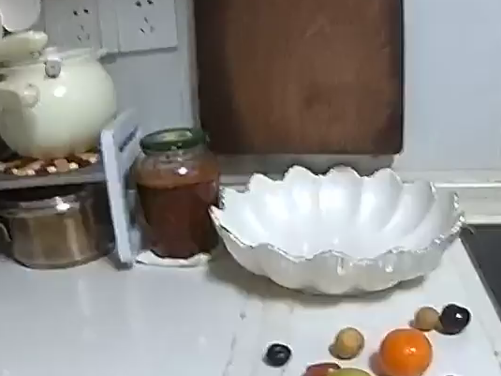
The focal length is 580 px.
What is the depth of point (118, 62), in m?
0.770
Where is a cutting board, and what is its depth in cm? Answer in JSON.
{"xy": [298, 2], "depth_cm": 68.2}
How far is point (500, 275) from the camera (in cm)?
59.0
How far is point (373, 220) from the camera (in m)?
0.733
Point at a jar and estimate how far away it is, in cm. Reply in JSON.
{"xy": [179, 175], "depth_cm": 65.4}
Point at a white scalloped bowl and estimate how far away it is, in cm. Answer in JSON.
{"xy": [330, 234], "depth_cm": 71.8}
